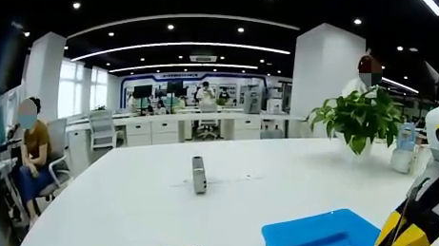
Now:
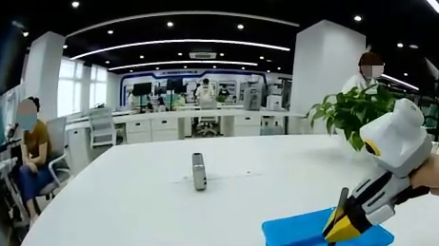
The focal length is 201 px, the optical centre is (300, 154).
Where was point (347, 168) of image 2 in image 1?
[347, 172]
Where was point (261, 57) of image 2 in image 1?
[261, 60]
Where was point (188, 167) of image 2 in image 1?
[188, 171]
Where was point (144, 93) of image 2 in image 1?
[144, 96]
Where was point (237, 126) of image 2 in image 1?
[237, 130]
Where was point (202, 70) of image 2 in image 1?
[202, 73]
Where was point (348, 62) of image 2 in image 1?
[347, 65]
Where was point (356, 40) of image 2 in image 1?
[356, 43]
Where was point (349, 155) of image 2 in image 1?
[350, 159]
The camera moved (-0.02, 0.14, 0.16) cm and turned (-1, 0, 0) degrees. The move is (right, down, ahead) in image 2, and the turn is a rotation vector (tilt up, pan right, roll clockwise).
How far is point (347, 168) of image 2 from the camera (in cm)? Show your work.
Same point in image 1: (347, 172)
Lens distortion: small
Without the rotation = (347, 172) rotated by (1, 0, 0) degrees = (347, 168)
Shift in x = 347 - 347 = 0 px, too small to triangulate
Depth by eye ≈ 72.2 cm
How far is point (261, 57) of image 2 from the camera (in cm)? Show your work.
Same point in image 1: (261, 60)
Lens distortion: too large to triangulate
Depth by eye ≈ 489.9 cm
